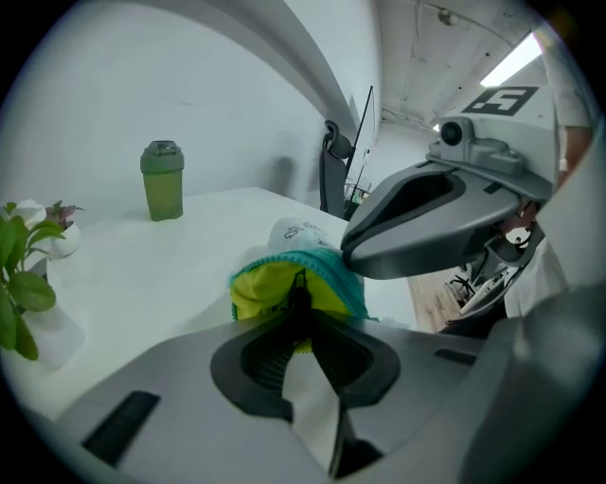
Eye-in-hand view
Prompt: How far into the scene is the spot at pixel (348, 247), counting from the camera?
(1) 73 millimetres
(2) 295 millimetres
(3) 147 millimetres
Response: (1) 73 millimetres

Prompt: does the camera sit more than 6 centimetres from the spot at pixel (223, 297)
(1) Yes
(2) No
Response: (1) Yes

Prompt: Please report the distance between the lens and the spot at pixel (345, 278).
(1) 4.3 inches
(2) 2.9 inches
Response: (2) 2.9 inches

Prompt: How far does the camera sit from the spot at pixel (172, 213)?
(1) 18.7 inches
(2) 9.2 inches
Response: (2) 9.2 inches

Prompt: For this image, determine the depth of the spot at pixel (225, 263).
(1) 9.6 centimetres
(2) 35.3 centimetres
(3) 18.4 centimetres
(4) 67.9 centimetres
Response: (3) 18.4 centimetres

